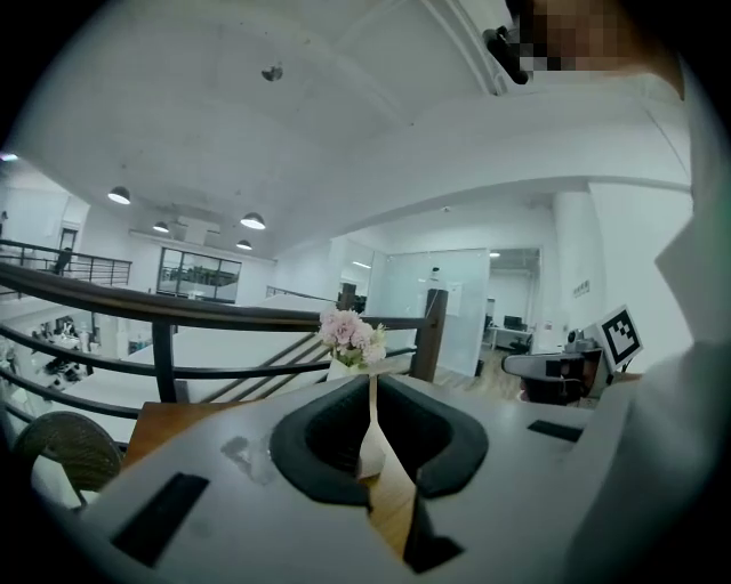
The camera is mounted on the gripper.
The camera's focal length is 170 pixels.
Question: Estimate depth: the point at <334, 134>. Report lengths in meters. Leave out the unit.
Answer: 2.08

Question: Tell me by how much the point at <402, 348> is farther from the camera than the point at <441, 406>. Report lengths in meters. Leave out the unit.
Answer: 1.12

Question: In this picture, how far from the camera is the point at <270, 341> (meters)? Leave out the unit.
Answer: 1.78

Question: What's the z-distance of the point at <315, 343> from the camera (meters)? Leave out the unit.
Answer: 2.14

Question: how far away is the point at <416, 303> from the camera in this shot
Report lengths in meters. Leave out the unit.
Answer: 3.64

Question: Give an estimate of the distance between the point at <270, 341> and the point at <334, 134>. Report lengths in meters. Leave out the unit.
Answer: 3.07

